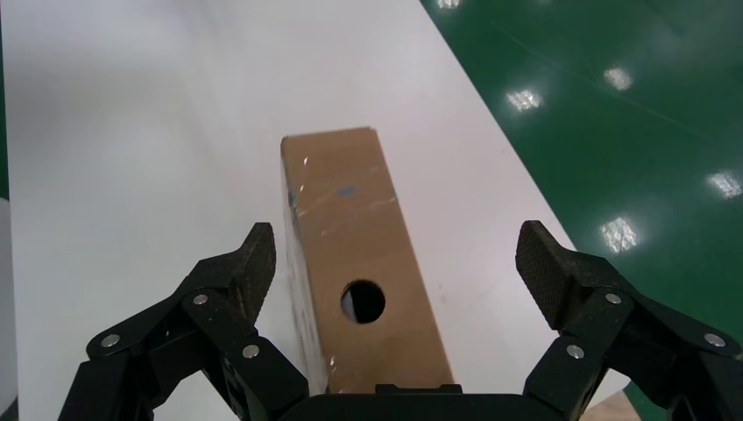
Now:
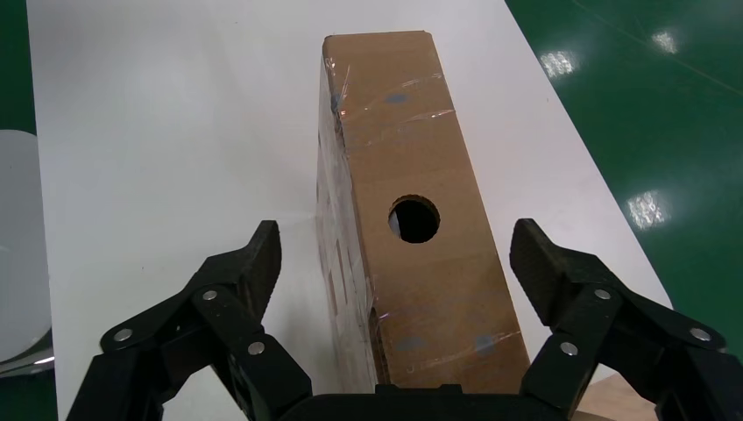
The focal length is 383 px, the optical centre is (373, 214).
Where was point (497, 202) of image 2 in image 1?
[470, 241]
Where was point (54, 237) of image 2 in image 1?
[28, 301]
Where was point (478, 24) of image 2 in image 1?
[443, 72]
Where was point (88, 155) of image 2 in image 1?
[66, 216]
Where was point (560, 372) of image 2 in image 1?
on the gripper
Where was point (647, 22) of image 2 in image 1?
[598, 65]
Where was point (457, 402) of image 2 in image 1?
on the gripper
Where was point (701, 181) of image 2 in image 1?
[660, 210]
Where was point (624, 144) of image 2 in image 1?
[586, 178]
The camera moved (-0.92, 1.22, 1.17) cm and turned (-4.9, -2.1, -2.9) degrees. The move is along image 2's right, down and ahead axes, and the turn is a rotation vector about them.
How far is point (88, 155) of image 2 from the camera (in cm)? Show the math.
Same point in image 1: (66, 216)
Lens distortion: small
Without the rotation = (66, 216) rotated by (4.9, 2.1, 2.9) degrees = (88, 169)
Disparity in y = 169 - 155 = 14 px
Pixels from centre = 169 - 214 = -45 px
Depth = (focal length × move down - pixels from centre × move ahead) / disparity = (383 × 1.22 - (-45) × 1.17) / 14 = (467.26 - (-52.65)) / 14 = 519.91 / 14 = 37.1 cm
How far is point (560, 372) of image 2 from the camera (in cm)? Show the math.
Same point in image 1: it moves with the camera, so can't triangulate
Depth by eye ≈ 7.6 cm
